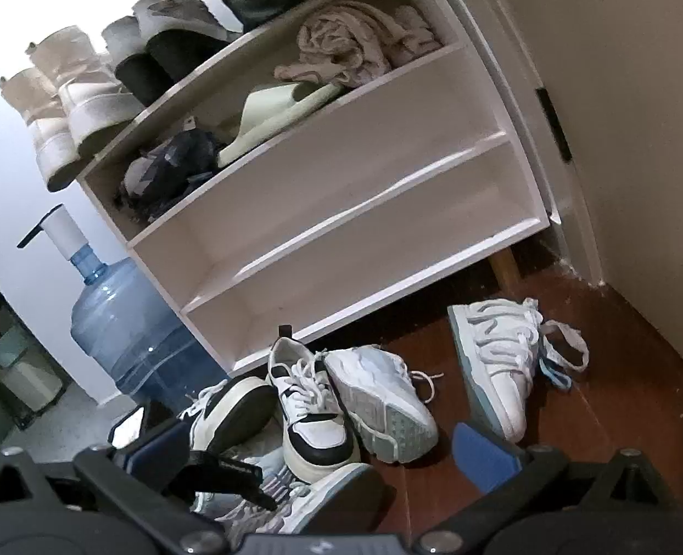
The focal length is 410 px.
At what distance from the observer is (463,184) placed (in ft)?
2.56

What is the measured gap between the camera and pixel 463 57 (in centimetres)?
52.9

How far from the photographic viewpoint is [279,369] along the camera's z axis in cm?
54.4

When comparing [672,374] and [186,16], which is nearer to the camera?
[672,374]

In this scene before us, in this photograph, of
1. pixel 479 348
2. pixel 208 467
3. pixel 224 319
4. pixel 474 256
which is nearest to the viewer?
pixel 208 467

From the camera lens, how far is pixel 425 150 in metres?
0.71

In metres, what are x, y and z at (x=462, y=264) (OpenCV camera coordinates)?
(0.195, -0.024, 0.646)

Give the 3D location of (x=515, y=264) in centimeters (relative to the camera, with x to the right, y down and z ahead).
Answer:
(29.9, -2.7, 66.3)

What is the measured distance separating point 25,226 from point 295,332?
30.53 inches

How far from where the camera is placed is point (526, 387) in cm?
40.6

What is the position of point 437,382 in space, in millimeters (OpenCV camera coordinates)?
(140, 149, 567)

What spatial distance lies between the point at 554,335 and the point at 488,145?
0.29 metres

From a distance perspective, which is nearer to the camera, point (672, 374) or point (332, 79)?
point (672, 374)

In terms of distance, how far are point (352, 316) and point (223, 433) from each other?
28.9 centimetres

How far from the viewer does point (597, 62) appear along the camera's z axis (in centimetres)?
29.5

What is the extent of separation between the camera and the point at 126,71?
1.621 ft

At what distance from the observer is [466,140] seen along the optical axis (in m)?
0.63

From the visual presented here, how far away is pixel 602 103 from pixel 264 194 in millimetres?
625

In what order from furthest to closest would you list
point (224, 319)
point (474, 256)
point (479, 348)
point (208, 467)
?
point (224, 319) > point (474, 256) > point (479, 348) > point (208, 467)

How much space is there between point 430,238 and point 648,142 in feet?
1.65

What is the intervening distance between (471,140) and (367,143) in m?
0.21

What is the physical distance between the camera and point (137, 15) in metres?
0.47

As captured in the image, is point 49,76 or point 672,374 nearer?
point 672,374
